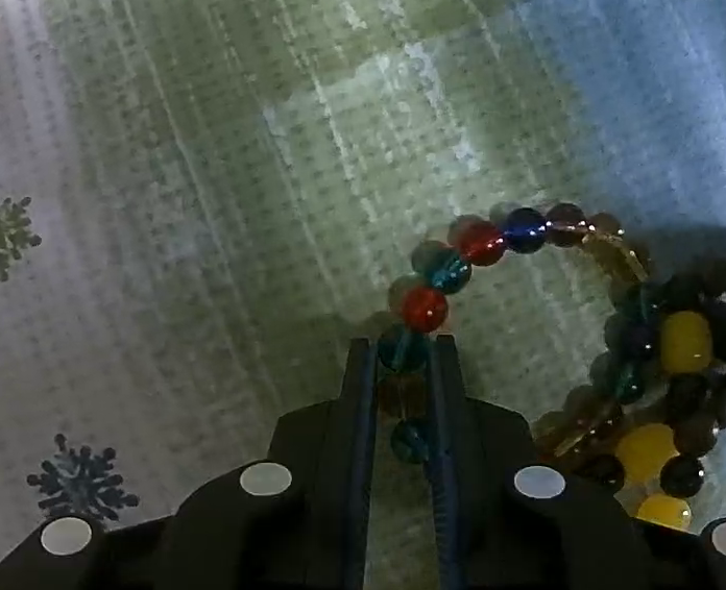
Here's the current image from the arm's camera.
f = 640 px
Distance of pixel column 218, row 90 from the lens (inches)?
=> 5.3 in
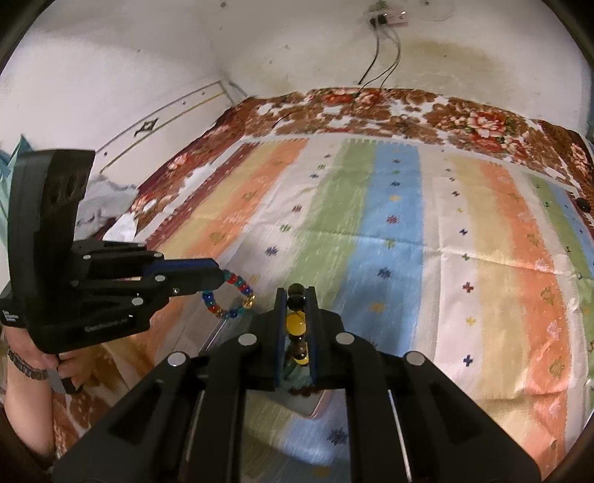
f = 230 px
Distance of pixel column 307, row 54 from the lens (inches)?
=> 33.6 in
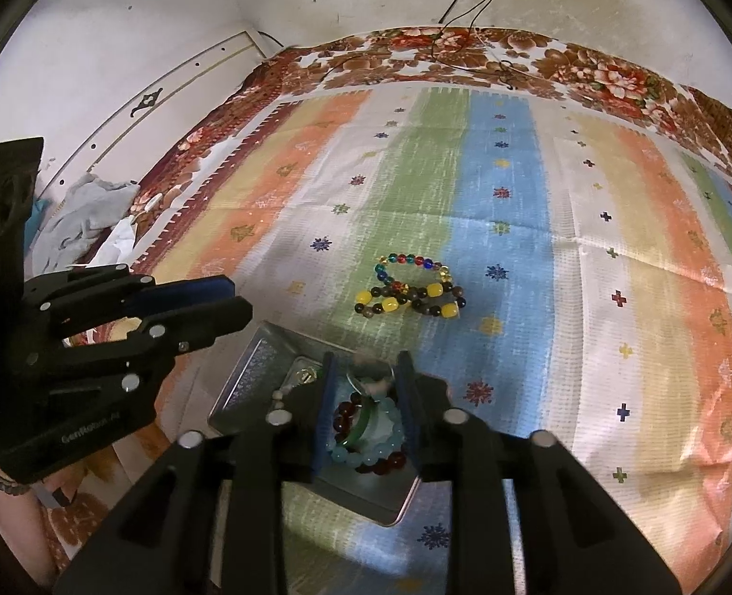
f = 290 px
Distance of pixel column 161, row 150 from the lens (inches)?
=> 27.0 in
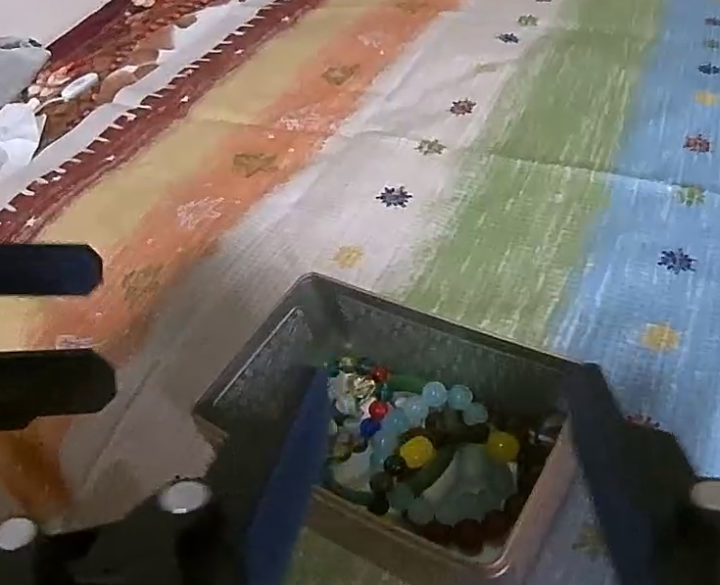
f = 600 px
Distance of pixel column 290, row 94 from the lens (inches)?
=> 21.0 in
